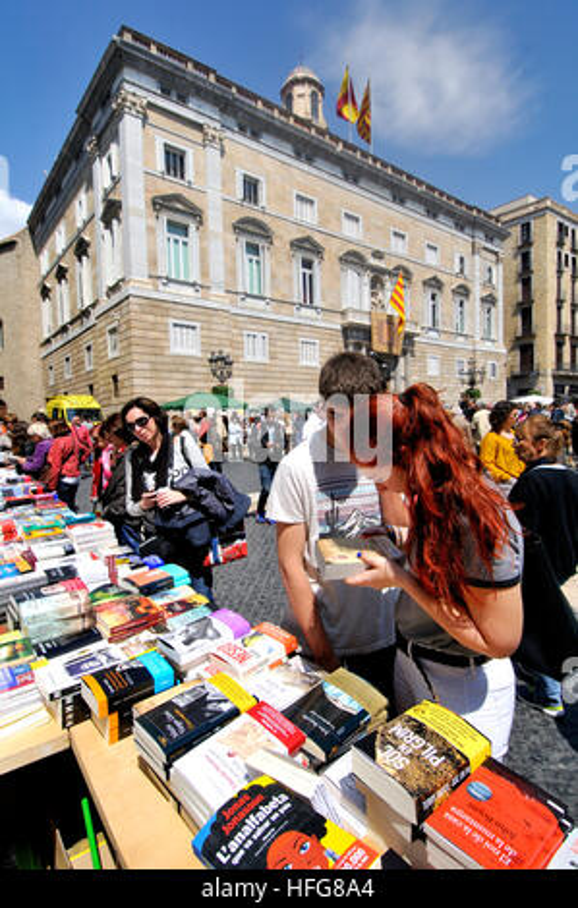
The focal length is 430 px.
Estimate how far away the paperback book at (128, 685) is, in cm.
144.6
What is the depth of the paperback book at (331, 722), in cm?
126.7
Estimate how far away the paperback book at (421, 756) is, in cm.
100.3
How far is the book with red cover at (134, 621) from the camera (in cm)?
187.1
